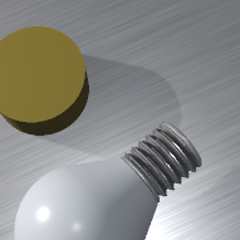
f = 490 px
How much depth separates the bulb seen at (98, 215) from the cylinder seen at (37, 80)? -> 44 millimeters
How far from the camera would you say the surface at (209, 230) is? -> 237 millimeters
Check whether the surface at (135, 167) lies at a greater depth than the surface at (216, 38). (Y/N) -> N
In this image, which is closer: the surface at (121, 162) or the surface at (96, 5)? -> The surface at (121, 162)
